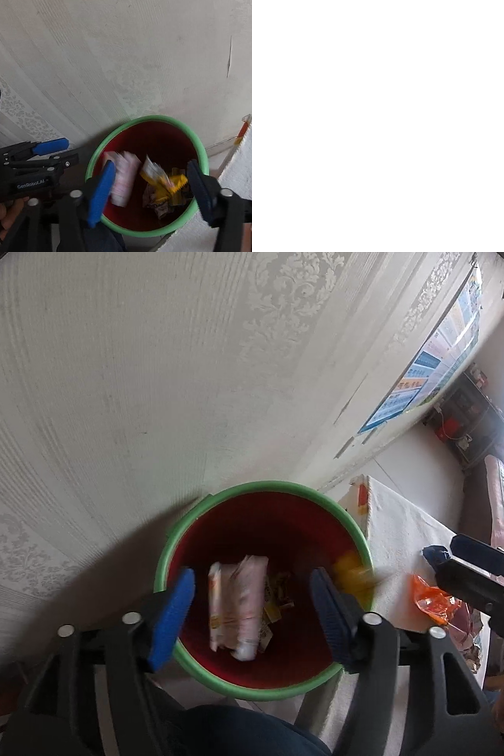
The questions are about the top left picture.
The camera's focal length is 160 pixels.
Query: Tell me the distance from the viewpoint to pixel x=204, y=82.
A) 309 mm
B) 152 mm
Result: A
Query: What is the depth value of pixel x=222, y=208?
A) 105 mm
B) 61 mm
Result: B
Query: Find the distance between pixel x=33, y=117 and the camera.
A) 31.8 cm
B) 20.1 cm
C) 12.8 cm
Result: A
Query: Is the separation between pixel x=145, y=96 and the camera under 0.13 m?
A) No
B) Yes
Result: A
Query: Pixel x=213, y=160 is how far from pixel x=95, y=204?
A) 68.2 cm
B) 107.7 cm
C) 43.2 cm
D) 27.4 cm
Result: A
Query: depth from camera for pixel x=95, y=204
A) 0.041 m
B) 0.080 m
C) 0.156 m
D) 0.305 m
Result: B
